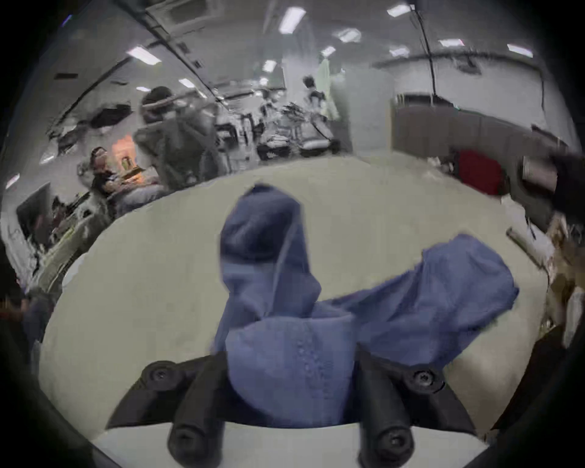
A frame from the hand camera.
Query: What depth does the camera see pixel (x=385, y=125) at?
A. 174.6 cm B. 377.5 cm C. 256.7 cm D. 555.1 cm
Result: C.
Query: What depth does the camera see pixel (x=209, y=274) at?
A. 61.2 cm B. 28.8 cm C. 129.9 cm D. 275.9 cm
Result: B.
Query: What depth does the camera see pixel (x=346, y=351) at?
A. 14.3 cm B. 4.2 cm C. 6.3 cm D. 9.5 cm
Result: C.
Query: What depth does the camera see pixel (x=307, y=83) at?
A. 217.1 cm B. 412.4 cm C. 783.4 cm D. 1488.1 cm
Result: A.
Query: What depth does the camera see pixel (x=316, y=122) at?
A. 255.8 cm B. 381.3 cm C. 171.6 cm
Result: A.
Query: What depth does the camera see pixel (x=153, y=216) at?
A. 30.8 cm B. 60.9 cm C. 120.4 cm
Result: B.
